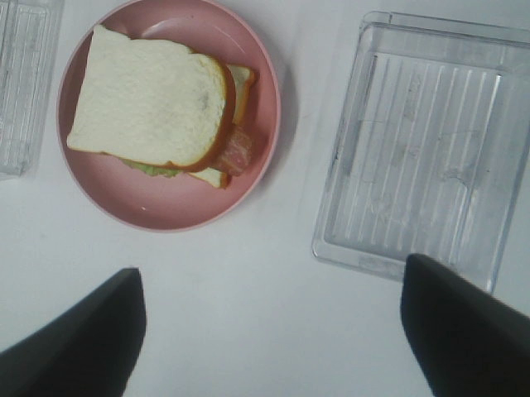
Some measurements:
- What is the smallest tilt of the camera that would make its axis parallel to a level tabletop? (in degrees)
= 79
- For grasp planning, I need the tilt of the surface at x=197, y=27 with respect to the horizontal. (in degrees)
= 21
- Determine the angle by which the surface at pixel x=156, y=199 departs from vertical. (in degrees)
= 76
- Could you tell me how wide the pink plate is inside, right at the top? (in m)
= 0.195
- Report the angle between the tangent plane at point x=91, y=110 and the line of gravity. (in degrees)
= 85
